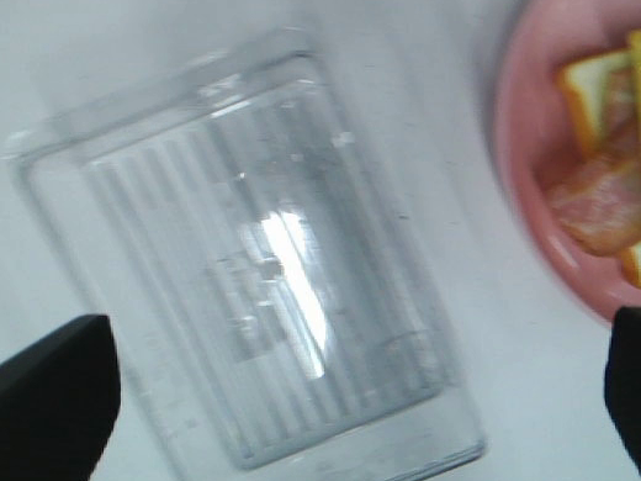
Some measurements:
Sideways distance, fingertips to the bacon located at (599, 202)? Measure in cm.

Right: 10.8cm.

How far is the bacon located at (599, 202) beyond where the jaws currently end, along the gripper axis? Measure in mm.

151mm.

